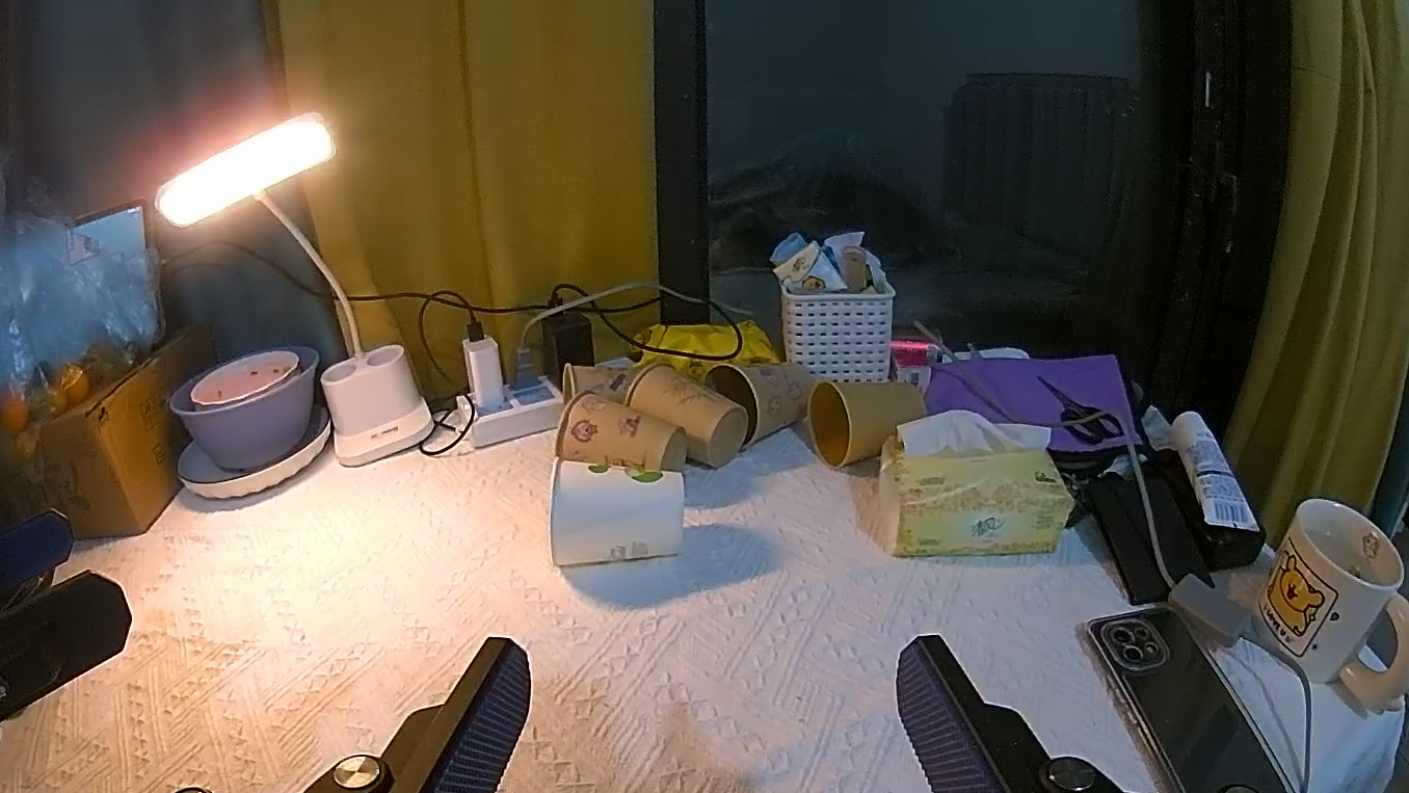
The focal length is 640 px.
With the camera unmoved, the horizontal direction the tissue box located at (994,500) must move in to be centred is left.
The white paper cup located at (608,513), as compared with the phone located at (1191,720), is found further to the left in the image.
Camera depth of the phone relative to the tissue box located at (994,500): closer.
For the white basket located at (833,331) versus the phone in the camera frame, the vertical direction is up.
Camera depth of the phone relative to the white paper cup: closer.
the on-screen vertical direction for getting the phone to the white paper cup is up
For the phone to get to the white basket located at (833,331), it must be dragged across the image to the left.
